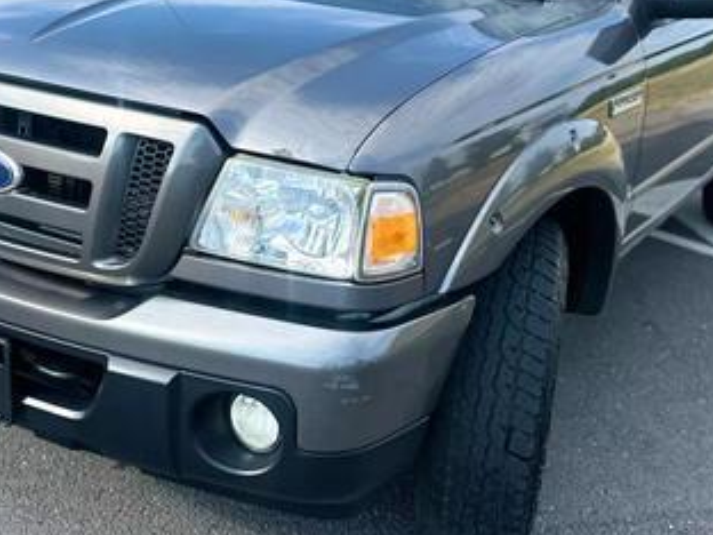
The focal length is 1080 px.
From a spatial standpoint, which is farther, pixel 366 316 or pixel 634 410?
pixel 634 410

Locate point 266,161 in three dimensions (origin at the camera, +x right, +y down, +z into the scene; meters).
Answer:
(-0.17, -0.20, 2.02)

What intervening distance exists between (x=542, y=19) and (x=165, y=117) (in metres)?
1.20

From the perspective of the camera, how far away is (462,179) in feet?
7.07

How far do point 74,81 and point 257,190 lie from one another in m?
0.45

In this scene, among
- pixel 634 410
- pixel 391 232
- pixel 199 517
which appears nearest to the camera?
pixel 391 232

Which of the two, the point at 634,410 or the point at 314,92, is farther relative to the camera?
the point at 634,410

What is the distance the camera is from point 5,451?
9.51 feet

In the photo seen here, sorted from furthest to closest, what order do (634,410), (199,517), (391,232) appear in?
(634,410)
(199,517)
(391,232)

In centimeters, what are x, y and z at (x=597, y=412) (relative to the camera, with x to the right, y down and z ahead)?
(75, 45, 348)

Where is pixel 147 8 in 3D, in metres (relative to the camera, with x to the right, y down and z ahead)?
(-0.50, -0.62, 2.51)

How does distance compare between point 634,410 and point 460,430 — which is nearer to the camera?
point 460,430

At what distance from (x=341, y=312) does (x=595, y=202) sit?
109cm

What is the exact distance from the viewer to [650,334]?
4.14 m

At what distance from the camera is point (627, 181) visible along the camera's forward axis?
3073 mm

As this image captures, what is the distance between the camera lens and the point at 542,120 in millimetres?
2451

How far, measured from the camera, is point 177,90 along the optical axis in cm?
206

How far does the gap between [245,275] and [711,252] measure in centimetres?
371

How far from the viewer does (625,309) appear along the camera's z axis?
14.4ft

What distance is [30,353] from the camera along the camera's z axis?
2215 millimetres

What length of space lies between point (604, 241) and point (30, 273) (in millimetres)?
1527

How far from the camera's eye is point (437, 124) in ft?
6.95

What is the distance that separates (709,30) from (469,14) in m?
1.43
